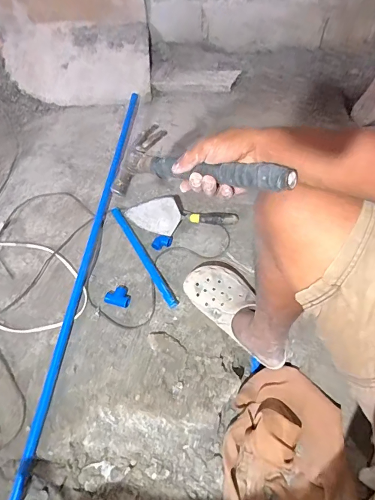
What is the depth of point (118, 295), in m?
0.822
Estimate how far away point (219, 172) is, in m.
0.466
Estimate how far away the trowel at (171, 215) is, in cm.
91.6
